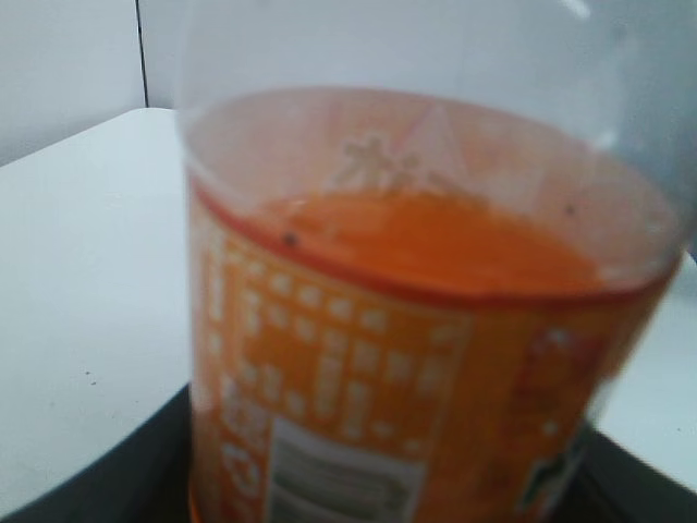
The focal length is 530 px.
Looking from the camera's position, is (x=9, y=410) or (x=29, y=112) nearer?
(x=9, y=410)

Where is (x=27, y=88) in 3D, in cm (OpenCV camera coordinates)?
(-32.0, -15.4, 53.9)

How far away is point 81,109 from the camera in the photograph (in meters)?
0.614

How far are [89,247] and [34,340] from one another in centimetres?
10.3

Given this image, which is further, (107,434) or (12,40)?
(12,40)

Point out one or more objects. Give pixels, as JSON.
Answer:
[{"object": "label", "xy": [359, 414]}]

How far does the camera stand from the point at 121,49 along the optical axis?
2.163 ft

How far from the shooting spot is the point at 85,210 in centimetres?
42.1

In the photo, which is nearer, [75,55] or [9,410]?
[9,410]

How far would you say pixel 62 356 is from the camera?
0.892ft

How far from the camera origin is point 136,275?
1.136ft

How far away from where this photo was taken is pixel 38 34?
1.768ft

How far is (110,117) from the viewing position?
66.5cm

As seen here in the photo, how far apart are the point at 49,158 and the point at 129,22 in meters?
0.244

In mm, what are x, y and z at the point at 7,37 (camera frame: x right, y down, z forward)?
(-320, -193, 505)

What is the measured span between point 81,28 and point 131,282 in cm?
39.3

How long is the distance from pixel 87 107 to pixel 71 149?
11.0 cm

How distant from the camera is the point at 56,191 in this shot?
0.449 metres
